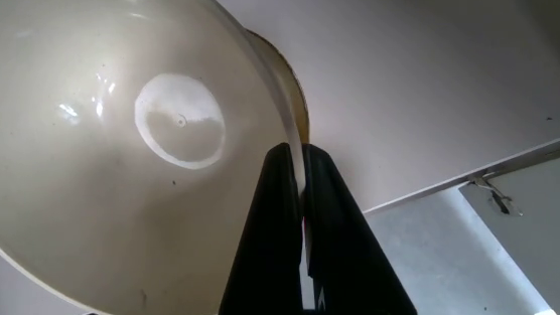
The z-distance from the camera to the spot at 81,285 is 5.9 inches.
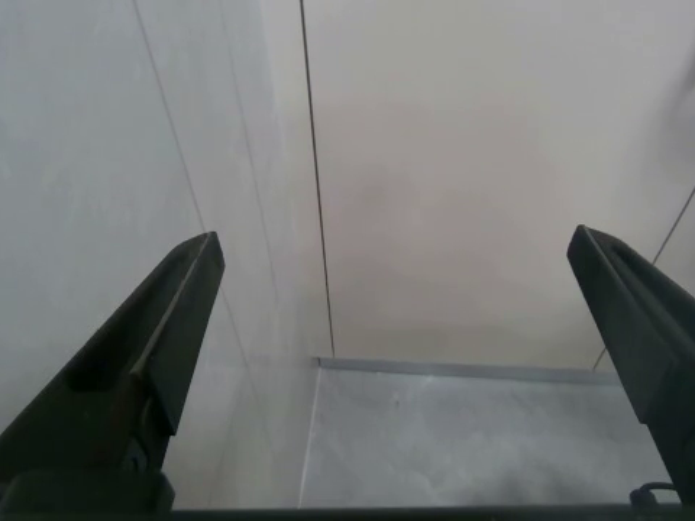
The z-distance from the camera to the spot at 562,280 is 23.1 inches.
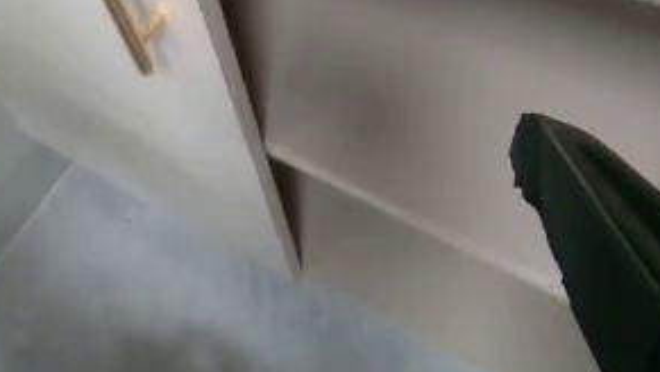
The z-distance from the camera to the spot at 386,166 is 24.0 inches.
